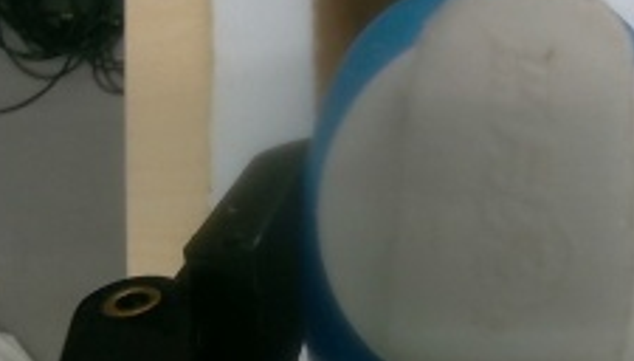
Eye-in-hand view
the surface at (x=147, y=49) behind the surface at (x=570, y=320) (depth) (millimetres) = 478
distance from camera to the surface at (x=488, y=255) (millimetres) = 64
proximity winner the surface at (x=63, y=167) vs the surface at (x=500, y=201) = surface at (x=500, y=201)
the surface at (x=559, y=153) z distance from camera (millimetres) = 61
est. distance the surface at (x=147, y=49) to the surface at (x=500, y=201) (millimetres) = 516
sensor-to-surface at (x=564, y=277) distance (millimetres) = 62
